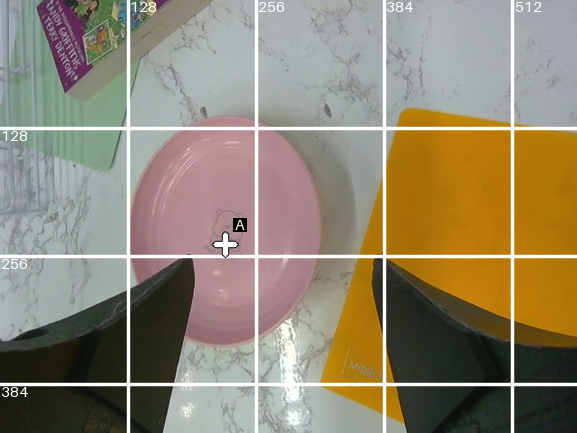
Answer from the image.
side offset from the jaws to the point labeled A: Left by 6 cm
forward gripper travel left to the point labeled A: 12 cm
